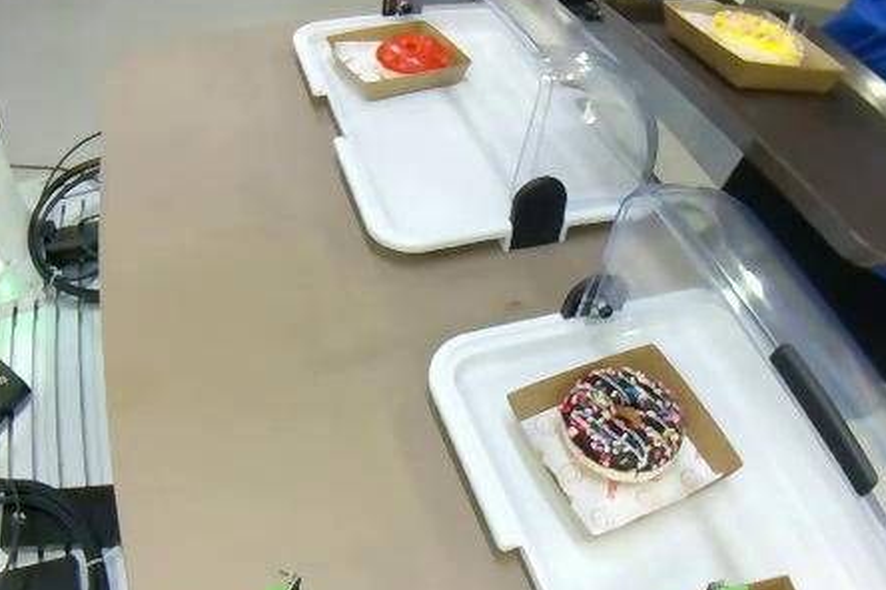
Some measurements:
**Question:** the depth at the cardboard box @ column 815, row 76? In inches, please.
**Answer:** 22.4 inches.

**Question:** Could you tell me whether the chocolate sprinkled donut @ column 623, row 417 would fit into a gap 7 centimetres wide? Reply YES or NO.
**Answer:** NO.

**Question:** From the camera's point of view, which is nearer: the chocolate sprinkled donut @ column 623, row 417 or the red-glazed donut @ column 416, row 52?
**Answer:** The chocolate sprinkled donut.

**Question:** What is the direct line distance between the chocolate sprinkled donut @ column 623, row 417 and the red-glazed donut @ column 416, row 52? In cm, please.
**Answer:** 54.5 centimetres.

